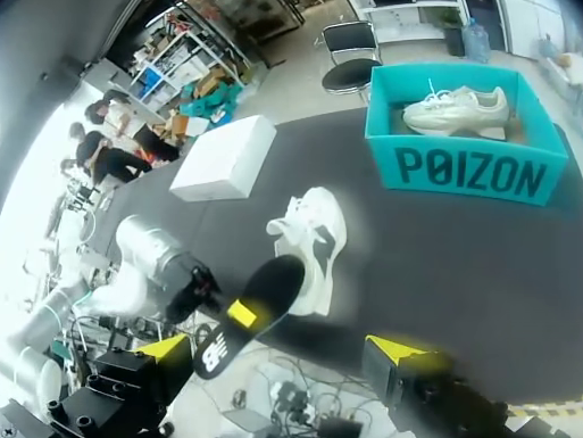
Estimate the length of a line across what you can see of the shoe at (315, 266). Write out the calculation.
Physical size: about 24.0 cm
Edge pixels: (297, 198), (328, 311)
Size in the image = sqrt((328 - 297)^2 + (311 - 198)^2) = 117 px
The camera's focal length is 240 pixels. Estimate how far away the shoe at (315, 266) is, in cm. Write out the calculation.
Distance from the camera = focal length * physical size / size in the image = 240 * 24.0 / 117 = 49.2 cm
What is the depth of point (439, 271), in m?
0.372
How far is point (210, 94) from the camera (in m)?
2.746
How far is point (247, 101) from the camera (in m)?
2.820
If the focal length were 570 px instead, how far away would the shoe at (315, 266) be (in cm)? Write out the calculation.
Distance from the camera = focal length * physical size / size in the image = 570 * 24.0 / 117 = 116.9 cm
